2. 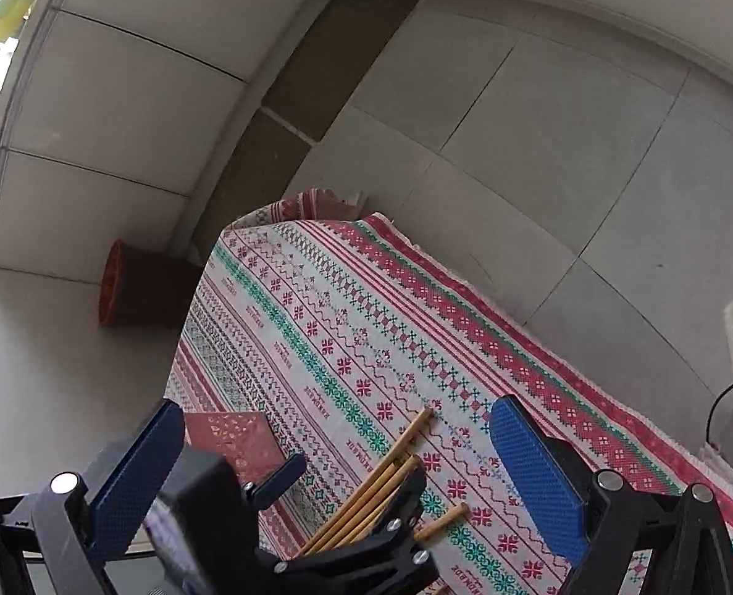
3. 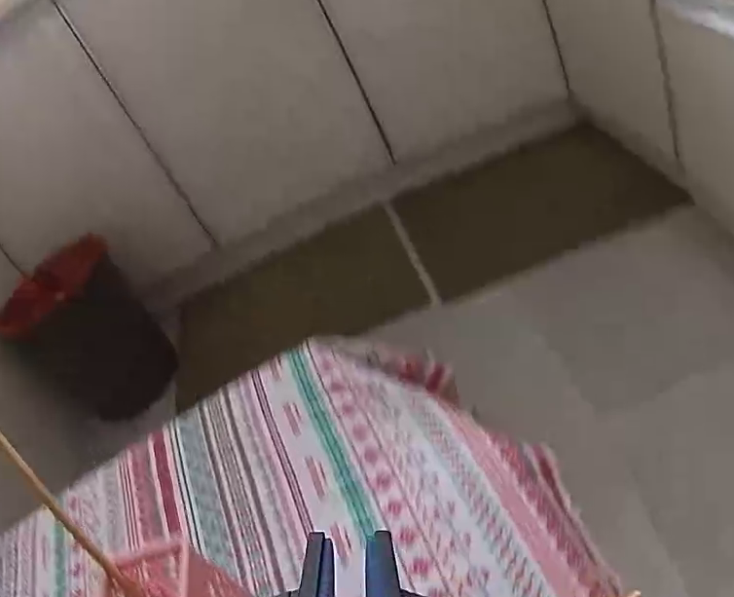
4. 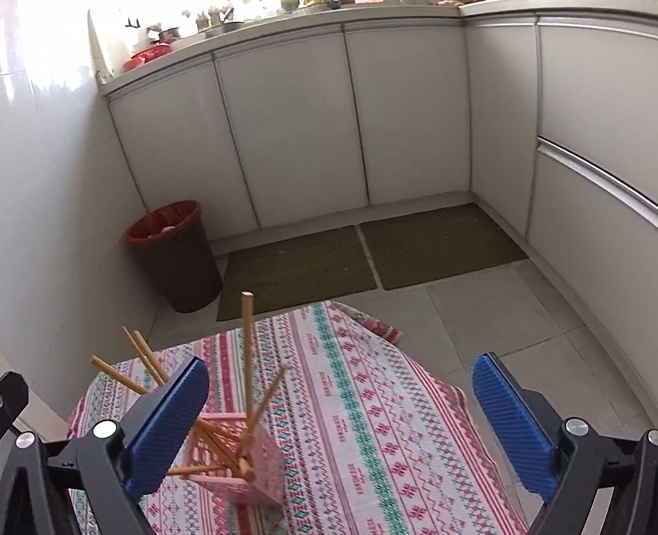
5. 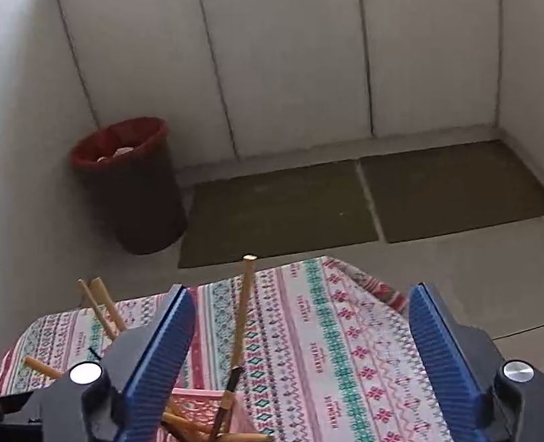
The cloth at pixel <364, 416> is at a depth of 15 inches.
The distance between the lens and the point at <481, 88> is 42 inches.
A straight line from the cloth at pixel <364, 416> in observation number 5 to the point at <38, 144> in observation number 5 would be 36 inches long.
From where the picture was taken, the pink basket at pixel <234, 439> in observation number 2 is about 14 inches away.
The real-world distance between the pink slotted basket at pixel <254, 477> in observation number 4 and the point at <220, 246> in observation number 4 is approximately 43 inches.
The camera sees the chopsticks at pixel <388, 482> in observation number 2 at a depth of 11 inches.
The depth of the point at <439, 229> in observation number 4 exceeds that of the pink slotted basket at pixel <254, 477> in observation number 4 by 36 inches.
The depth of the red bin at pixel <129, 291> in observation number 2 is 35 inches.
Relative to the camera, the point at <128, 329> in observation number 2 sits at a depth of 41 inches.
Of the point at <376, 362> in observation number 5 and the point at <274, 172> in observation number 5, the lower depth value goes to the point at <376, 362> in observation number 5.
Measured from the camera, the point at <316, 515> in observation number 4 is 11 inches away.
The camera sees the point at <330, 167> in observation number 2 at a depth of 32 inches.
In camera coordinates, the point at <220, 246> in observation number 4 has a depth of 49 inches.
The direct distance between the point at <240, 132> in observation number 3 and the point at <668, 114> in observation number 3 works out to 31 inches.
